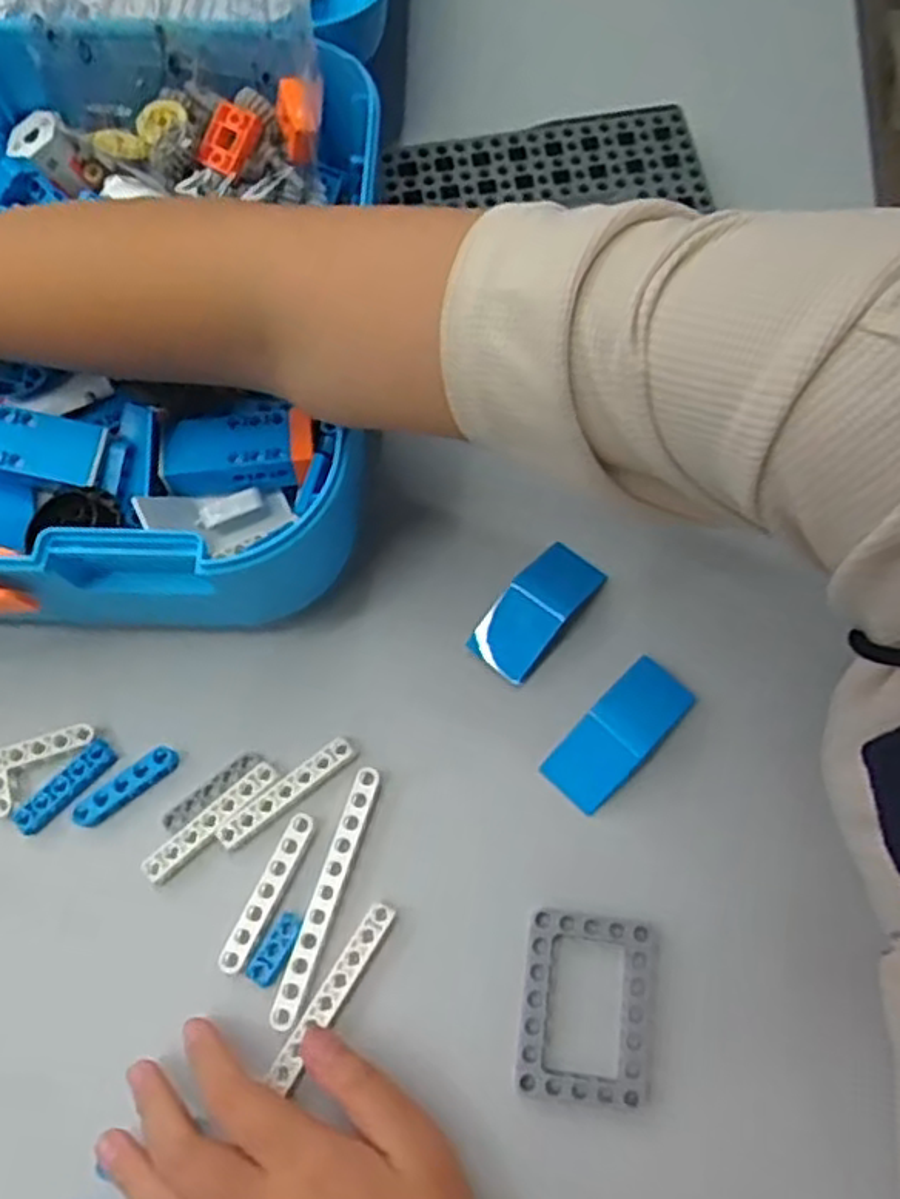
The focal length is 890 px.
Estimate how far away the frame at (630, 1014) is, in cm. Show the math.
Edges: (586, 914), (586, 1104)
Physical span ~ 7.8 cm
Apparent span = 1104 - 914 = 190 px
Depth = focal length * physical span / apparent span = 890 * 7.8 / 190 = 36.5 cm
